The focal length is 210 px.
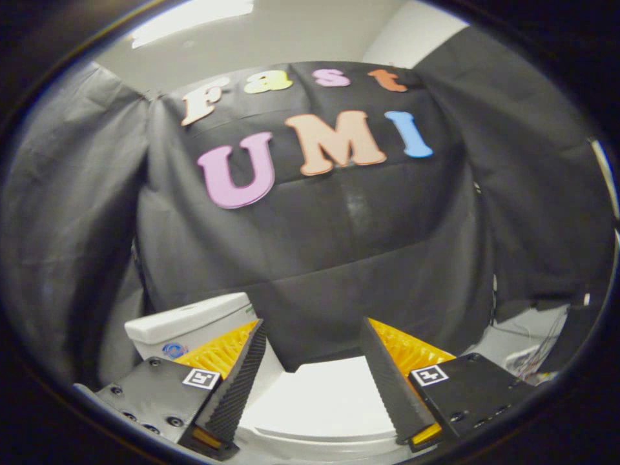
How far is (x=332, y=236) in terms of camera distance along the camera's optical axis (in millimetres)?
702

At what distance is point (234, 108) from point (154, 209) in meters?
0.598

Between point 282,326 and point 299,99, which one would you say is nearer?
point 282,326

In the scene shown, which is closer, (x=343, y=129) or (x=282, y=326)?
(x=282, y=326)

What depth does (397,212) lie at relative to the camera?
0.725m

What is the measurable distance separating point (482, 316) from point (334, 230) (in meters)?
0.879

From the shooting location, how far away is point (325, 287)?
676 mm

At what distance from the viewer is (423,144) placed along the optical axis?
772 millimetres

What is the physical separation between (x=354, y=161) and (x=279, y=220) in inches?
14.55

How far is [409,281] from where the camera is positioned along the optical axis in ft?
2.286

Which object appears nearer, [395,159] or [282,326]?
[282,326]

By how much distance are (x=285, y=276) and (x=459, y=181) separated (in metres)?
0.898

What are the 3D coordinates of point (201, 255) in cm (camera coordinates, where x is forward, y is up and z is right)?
(67.7, -8.9, -38.6)

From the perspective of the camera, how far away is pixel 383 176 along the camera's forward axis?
73.4 centimetres

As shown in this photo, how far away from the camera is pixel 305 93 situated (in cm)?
76.7

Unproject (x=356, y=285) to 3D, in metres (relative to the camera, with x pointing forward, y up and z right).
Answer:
(0.681, -0.206, 0.158)

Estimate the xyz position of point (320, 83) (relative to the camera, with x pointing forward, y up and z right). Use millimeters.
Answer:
(787, 841, 44)

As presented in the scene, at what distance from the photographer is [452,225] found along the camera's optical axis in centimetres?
74.6

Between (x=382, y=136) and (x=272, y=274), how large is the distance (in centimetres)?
75.0

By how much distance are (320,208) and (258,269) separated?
31.2 cm

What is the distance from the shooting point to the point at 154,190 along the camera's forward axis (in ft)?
2.303
